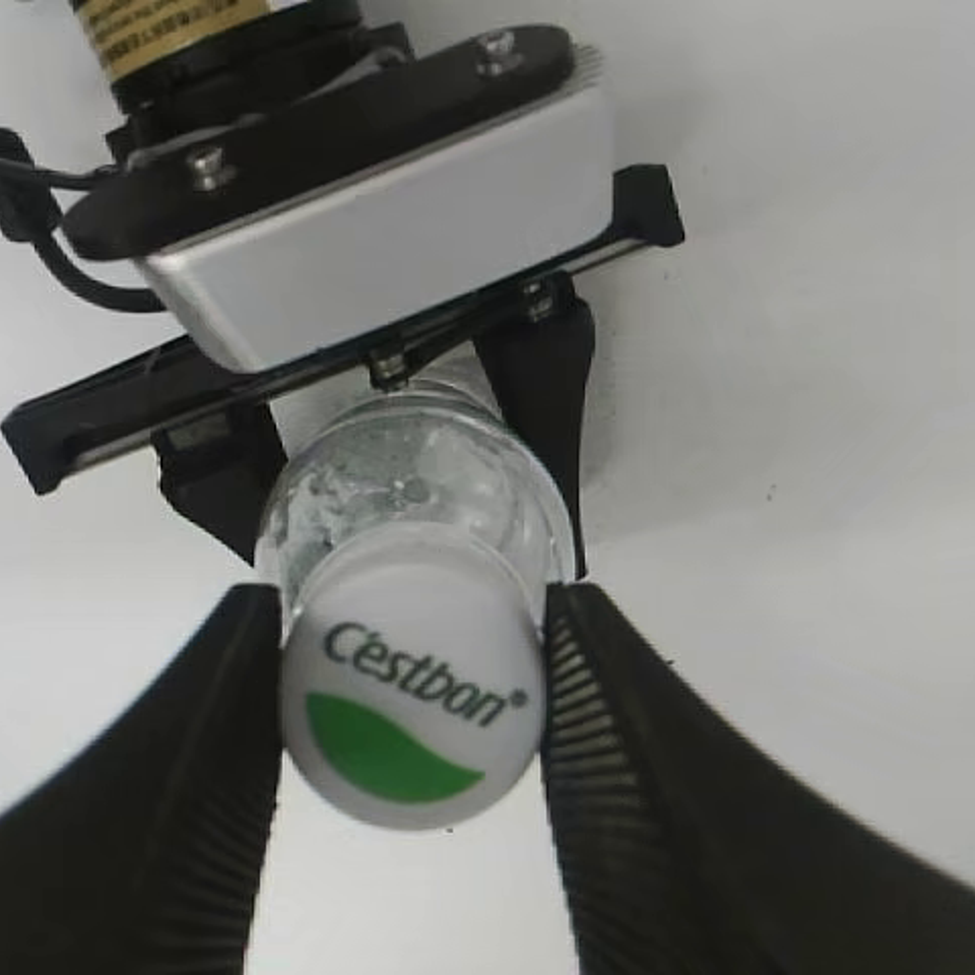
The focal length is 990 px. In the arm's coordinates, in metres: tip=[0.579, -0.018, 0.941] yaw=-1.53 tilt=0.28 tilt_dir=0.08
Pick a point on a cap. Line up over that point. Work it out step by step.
Cap: pixel (405, 701)
Where the gripper would land: (415, 659)
Error right in the picture ~ -0.001 m
Error up in the picture ~ 0.001 m
Picture right, in the arm's axes = (cos(yaw), sin(yaw)) = (cos(-1.53), sin(-1.53)) = (0.041, -0.999)
Picture up, in the arm's axes = (-sin(yaw), cos(yaw)) = (0.999, 0.041)
Move = error right * picture right + error up * picture up = -0.001 * (0.041, -0.999) + 0.001 * (0.999, 0.041) = (0.001, 0.001) m
New position = tip + move = (0.579, -0.018) + (0.001, 0.001) = (0.580, -0.017) m
Length of the move = sqrt(0.001**2 + 0.001**2) = 0.001 m
Lined up before the move (within 0.02 m)? 0.001 < 0.02, so yes
